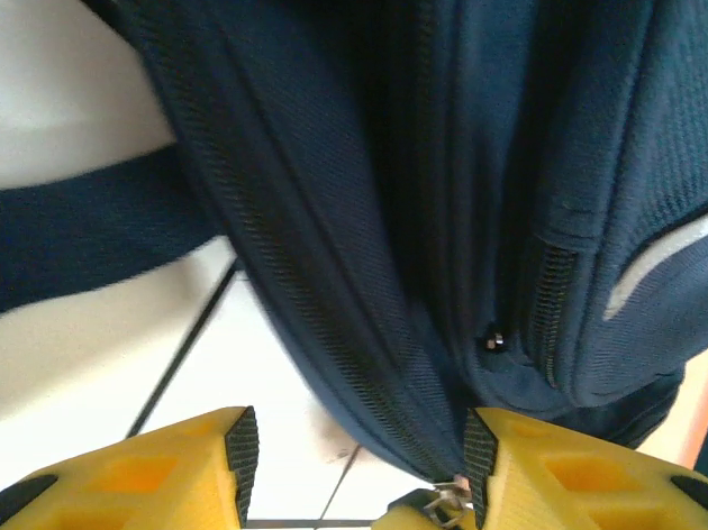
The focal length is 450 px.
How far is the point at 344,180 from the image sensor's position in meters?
0.083

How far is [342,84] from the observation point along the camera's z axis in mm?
81

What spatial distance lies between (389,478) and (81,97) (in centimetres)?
19.7

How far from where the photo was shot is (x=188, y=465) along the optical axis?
0.221 ft

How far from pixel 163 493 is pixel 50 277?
0.157ft

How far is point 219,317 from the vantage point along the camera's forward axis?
11.7 cm

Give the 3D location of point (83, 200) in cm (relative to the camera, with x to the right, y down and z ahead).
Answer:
(-5.0, -1.2, 8.1)

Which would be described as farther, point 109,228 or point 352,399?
point 352,399

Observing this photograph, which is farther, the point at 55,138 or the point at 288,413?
the point at 288,413

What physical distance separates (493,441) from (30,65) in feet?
0.339

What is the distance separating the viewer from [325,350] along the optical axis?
0.097 m

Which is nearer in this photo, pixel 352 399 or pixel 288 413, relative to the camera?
pixel 352 399

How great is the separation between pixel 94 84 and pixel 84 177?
18 mm

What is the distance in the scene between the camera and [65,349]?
9.2 cm

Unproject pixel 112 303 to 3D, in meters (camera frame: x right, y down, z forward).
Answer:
(-0.053, 0.008, 0.097)

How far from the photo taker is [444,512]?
126 mm

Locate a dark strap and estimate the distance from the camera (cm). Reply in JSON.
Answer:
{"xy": [75, 248], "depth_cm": 8.3}

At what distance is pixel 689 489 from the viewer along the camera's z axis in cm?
6.1
